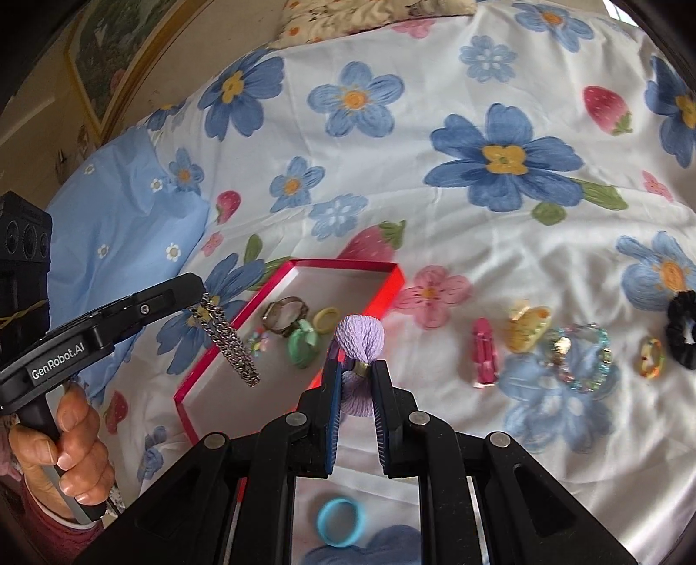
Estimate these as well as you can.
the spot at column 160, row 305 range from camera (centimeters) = 12.3
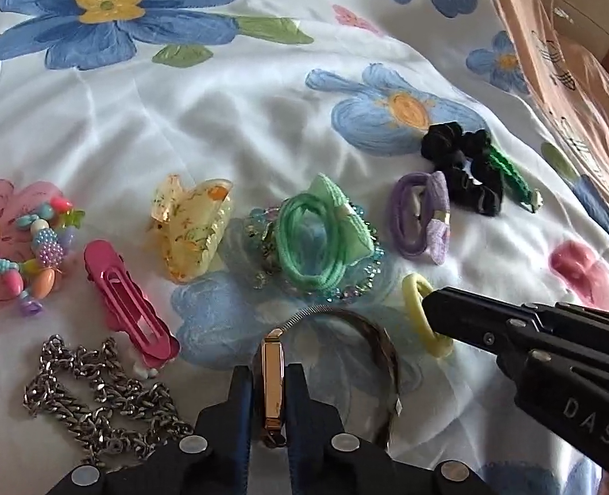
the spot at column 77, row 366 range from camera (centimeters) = 9.2
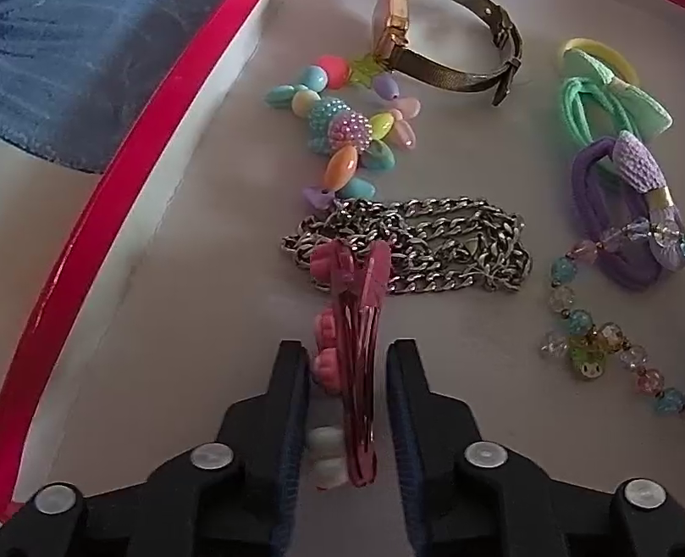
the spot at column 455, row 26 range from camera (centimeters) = 19.1
